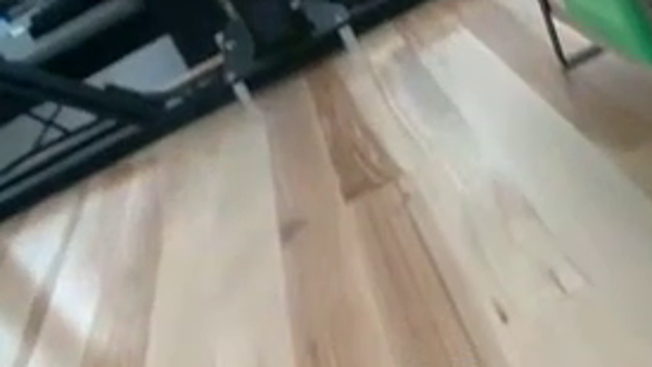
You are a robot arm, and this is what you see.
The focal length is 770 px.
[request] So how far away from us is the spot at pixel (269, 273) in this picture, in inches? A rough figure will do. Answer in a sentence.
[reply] Relative to the camera, the spot at pixel (269, 273) sits at a depth of 17 inches.
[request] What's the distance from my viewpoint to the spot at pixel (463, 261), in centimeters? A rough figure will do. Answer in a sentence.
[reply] The camera sees the spot at pixel (463, 261) at a depth of 36 centimeters.
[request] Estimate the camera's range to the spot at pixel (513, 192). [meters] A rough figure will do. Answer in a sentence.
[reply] The distance from the camera to the spot at pixel (513, 192) is 0.39 meters.
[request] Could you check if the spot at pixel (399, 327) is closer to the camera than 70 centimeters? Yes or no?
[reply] Yes
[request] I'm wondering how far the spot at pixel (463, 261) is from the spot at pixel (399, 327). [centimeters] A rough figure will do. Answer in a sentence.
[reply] The straight-line distance between the spot at pixel (399, 327) and the spot at pixel (463, 261) is 5 centimeters.
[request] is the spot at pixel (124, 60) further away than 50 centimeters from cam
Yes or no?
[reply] Yes
